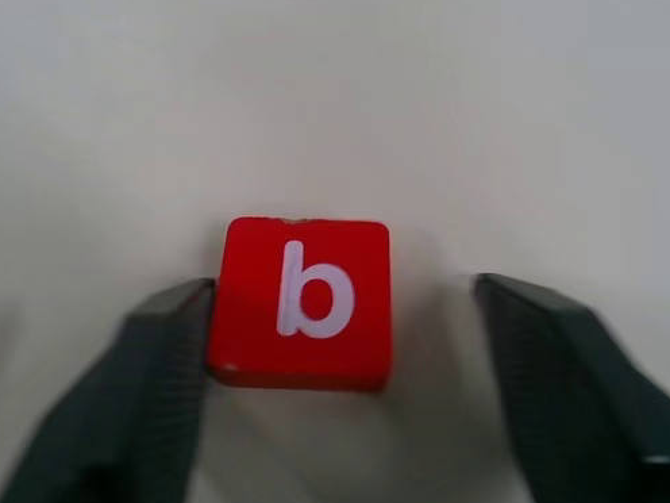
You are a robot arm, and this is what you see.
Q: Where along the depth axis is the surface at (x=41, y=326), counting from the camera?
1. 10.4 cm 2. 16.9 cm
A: 1. 10.4 cm
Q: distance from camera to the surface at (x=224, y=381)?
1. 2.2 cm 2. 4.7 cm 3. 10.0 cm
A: 3. 10.0 cm
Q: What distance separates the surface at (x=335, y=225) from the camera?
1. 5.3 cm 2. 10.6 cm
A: 2. 10.6 cm
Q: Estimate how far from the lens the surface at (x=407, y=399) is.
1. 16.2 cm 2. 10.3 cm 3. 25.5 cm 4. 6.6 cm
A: 2. 10.3 cm
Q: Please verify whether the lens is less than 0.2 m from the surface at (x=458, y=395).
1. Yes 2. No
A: 1. Yes
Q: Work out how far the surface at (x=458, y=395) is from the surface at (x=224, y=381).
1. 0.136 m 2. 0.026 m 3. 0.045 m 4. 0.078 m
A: 3. 0.045 m
